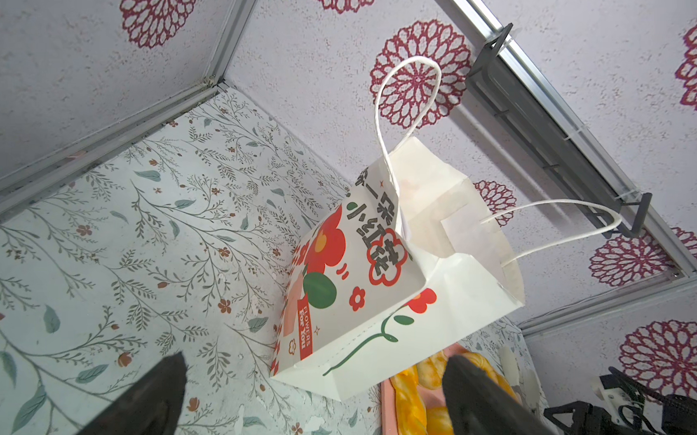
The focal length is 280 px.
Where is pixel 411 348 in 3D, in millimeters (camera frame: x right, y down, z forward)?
(64, 131, 308)

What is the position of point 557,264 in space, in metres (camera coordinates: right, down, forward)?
(0.582, 0.123, 0.873)

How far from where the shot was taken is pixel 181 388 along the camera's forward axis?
0.084 m

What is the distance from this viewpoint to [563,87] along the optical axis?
23.98 inches

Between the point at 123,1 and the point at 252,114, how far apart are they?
0.317 metres

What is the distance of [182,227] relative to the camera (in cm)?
36.4

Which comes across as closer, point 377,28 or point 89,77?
point 89,77

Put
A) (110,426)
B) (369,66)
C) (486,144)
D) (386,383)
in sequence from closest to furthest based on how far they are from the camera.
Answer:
(110,426), (386,383), (369,66), (486,144)

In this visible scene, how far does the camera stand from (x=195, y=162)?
43.8 centimetres

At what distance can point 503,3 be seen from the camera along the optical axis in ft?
1.776

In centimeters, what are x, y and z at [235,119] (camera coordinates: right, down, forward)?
(-24.7, -19.9, 56.9)

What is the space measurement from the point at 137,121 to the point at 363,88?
47.4cm

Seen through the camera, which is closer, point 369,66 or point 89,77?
point 89,77

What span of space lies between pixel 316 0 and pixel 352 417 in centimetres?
70.9

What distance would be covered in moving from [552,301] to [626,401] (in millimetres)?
391

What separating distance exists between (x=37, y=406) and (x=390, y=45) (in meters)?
0.720

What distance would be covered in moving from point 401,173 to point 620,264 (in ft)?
2.696

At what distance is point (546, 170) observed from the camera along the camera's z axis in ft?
2.009

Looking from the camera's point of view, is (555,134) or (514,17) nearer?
(514,17)

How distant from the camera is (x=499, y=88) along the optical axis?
1.743 feet

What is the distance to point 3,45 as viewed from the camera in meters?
0.213

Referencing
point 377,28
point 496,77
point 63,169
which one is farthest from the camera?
point 377,28

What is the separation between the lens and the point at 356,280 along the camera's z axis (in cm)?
28.1
